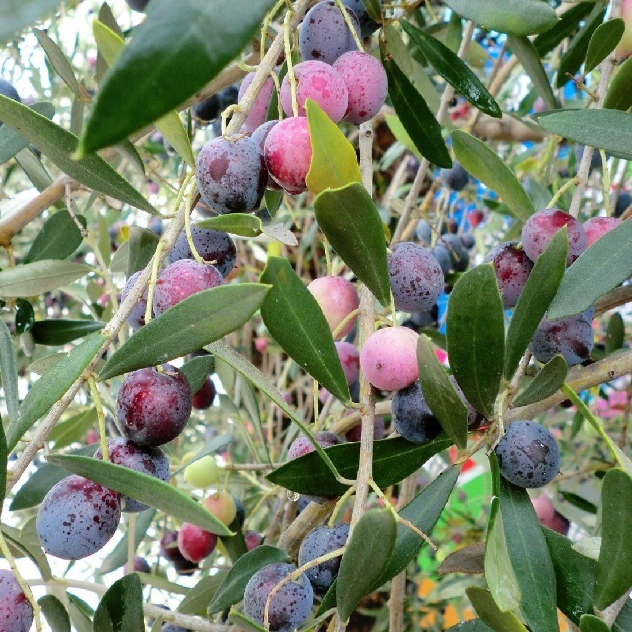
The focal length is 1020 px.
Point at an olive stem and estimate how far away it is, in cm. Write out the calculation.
Position in the image: (99, 417)
Endpoints: (91, 374), (107, 461)
Apparent size = √((107 - 91)² + (461 - 374)²) = 88 px
True size ≈ 2.2 cm
Distance from the camera = focal length × true size / apparent size = 1020 × 2.2 / 88 = 25.5 cm
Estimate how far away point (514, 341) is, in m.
0.278
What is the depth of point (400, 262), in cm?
30.4
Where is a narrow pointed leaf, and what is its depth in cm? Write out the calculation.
Position in the image: (347, 463)
Endpoints: (268, 480), (449, 447)
Apparent size = √((449 - 268)² + (480 - 447)²) = 184 px
True size ≈ 5.3 cm
Distance from the camera = focal length × true size / apparent size = 1020 × 5.3 / 184 = 29.4 cm
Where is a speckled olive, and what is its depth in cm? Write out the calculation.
Position in the image: (77, 518)
Endpoints: (42, 545), (112, 490)
Apparent size = √((112 - 42)² + (545 - 490)²) = 89 px
True size ≈ 2.3 cm
Distance from the camera = focal length × true size / apparent size = 1020 × 2.3 / 89 = 26.4 cm
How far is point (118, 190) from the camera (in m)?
0.282
